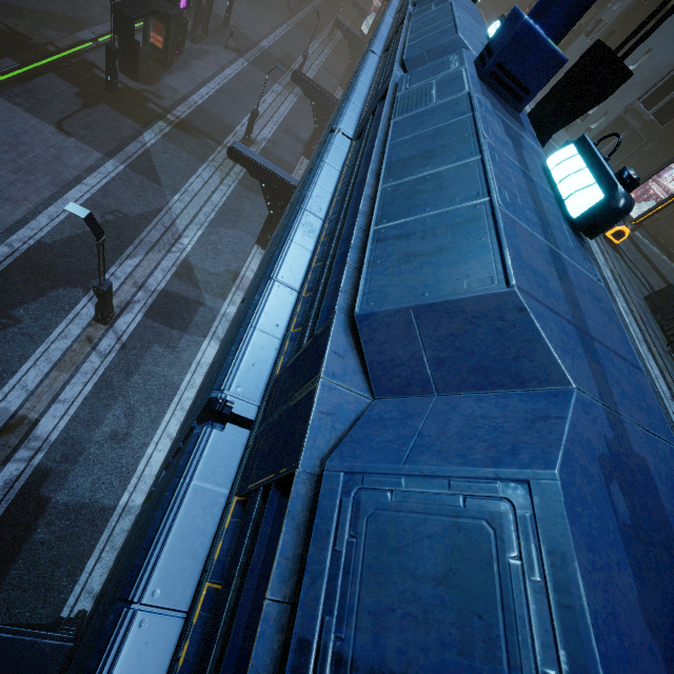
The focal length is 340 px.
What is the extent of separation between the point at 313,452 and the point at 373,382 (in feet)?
1.87

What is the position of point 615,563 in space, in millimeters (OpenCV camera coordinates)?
(927, 755, 1121)

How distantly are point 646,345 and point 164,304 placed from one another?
17887mm

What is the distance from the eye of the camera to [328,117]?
25172 mm

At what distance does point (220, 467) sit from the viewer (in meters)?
2.67

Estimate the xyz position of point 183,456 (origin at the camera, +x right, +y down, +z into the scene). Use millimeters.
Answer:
(-1204, 939, 2648)

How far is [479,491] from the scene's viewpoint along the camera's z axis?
126cm

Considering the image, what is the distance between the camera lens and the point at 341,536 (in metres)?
1.35

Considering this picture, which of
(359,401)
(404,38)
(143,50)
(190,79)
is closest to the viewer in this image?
(359,401)

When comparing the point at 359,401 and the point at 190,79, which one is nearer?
the point at 359,401

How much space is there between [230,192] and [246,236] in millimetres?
3621

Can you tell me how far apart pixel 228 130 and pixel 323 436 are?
28723 millimetres

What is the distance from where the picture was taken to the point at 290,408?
2176 mm

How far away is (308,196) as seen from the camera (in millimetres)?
4992

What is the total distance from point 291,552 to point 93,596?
1335cm

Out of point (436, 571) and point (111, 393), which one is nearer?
point (436, 571)

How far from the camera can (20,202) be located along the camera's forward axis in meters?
14.7

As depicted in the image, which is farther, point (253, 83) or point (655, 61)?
point (253, 83)

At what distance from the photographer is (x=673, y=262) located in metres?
19.3

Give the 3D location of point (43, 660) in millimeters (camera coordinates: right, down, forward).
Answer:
(-5334, 5889, 6129)

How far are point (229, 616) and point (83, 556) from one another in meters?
12.8

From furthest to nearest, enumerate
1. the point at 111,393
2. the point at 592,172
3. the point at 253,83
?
1. the point at 253,83
2. the point at 111,393
3. the point at 592,172

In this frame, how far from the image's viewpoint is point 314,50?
40469 mm
